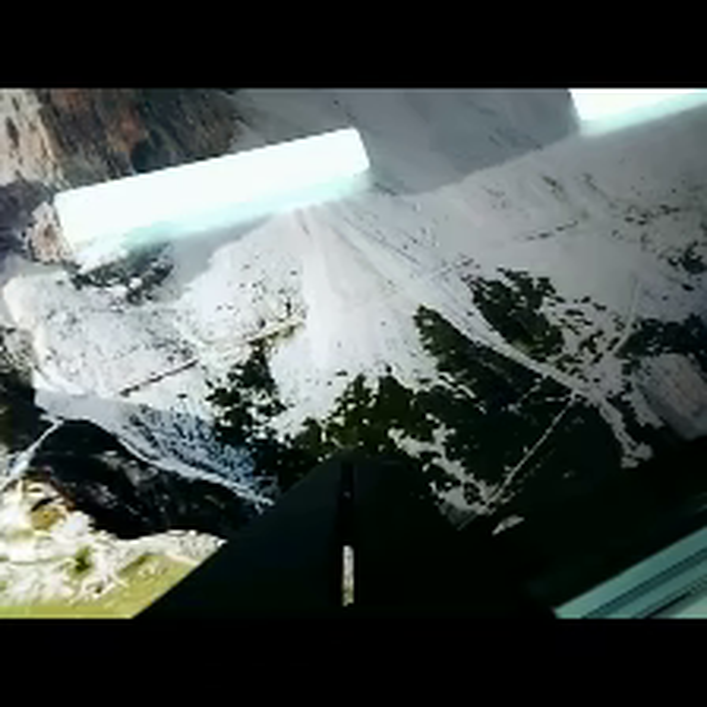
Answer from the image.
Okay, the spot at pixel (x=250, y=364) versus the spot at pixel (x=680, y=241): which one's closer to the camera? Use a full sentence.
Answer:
Of the spot at pixel (x=680, y=241) and the spot at pixel (x=250, y=364), the one nearer the lens is the spot at pixel (x=250, y=364).
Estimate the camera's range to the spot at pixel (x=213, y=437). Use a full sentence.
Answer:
The spot at pixel (x=213, y=437) is at a depth of 16.8 in.
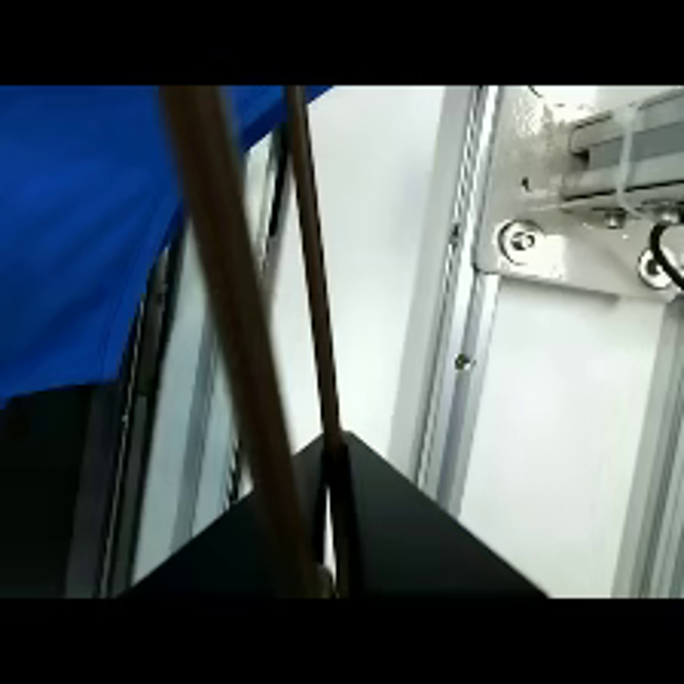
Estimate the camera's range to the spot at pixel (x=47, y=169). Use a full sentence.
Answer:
The spot at pixel (x=47, y=169) is at a depth of 10.9 in.
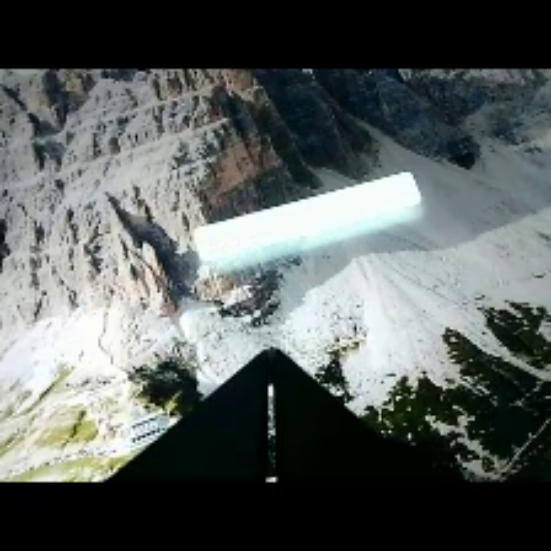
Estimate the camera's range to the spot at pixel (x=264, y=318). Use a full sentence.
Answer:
The spot at pixel (x=264, y=318) is at a depth of 21.6 in.
